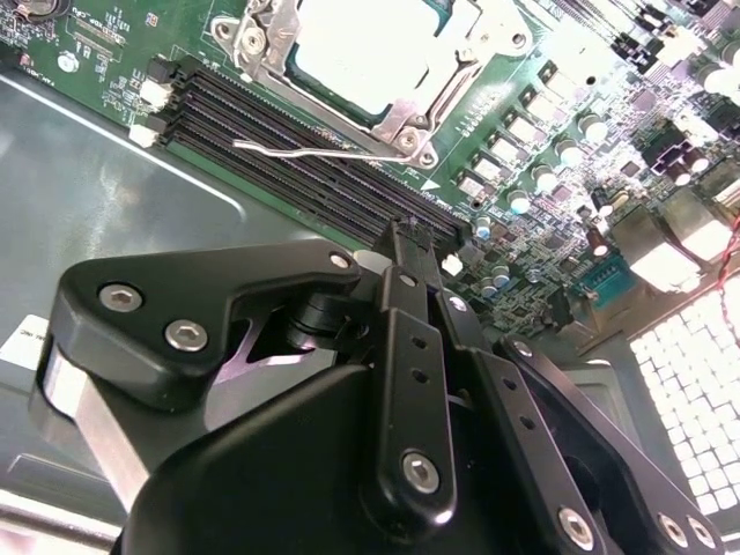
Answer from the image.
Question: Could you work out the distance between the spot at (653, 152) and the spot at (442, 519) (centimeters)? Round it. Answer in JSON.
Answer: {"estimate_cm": 18}

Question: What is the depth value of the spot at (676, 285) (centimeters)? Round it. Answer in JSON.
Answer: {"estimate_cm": 19}

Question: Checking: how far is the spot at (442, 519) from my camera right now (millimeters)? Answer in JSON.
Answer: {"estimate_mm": 60}

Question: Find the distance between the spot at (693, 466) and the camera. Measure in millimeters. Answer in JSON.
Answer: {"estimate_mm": 158}

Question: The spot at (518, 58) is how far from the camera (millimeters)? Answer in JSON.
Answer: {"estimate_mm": 166}

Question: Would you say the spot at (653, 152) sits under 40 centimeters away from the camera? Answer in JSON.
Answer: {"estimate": true}

